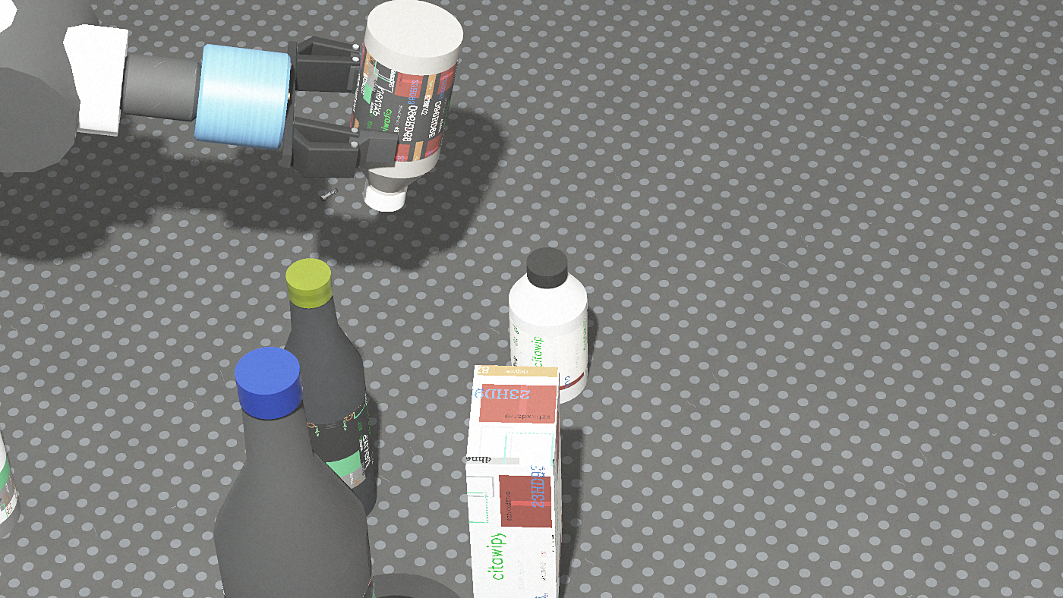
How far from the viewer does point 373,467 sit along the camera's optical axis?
1726mm

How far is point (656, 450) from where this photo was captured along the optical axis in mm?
1778

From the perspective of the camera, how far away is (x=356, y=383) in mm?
1643

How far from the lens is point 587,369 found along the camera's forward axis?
5.979 ft

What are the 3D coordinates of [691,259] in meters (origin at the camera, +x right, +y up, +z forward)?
(0.128, 0.031, 1.917)

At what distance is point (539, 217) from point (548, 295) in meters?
0.219

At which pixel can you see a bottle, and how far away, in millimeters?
(405, 92), 1610 millimeters

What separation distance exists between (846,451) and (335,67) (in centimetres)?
47.0

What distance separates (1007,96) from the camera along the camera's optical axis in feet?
6.717

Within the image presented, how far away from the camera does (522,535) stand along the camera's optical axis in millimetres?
1597

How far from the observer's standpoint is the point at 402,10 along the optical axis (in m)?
1.627

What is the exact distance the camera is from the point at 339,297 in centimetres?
189.5

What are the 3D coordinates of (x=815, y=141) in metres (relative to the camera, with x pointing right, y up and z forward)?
(0.239, 0.132, 2.012)

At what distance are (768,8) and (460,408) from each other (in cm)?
54.1

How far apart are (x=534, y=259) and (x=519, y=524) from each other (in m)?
0.237

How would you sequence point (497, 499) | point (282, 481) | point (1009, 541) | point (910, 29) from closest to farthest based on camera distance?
point (282, 481) < point (497, 499) < point (1009, 541) < point (910, 29)

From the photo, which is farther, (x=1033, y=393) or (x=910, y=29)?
(x=910, y=29)

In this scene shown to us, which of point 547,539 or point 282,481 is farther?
point 547,539
